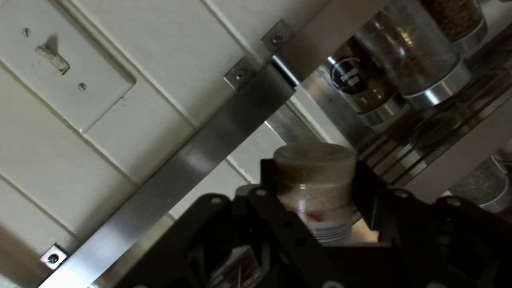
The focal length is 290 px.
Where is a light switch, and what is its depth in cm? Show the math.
Location: (50, 53)
Edges: (27, 85), (82, 29)
Apparent span = √((82 - 27)² + (85 - 29)²) = 78 px
True span ≈ 7.0 cm
Depth = focal length · true span / apparent span = 290 · 7.0 / 78 = 26.0 cm
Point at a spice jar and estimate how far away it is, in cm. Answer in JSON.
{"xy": [315, 165], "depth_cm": 14.3}
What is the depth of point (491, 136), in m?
0.21
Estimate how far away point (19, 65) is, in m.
0.25
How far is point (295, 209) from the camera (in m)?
0.15
